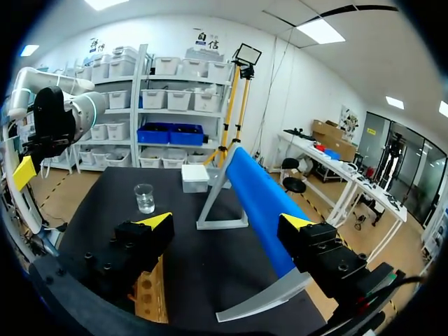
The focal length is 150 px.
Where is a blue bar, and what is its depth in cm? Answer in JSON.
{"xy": [253, 199], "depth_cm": 21.4}
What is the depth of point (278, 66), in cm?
214.3
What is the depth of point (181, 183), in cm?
63.0
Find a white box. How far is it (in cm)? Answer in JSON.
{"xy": [194, 178], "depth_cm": 56.0}
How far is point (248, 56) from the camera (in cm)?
133.4
